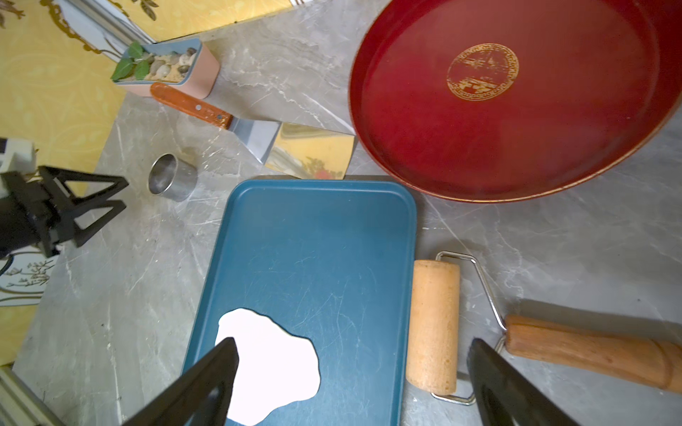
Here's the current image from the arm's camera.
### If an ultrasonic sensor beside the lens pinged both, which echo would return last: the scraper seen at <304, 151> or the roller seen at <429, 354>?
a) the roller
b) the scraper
b) the scraper

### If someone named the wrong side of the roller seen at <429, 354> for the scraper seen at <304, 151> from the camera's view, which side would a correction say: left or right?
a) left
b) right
a) left

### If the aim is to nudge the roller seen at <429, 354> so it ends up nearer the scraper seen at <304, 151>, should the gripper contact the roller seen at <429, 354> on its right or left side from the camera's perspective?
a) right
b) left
a) right

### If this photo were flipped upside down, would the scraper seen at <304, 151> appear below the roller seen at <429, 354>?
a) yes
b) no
a) yes

